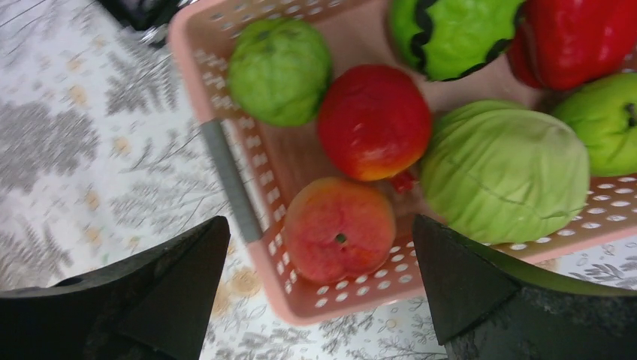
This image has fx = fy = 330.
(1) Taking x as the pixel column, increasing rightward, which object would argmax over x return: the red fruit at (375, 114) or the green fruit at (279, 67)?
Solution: the red fruit
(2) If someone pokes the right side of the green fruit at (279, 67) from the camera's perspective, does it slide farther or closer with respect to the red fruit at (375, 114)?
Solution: farther
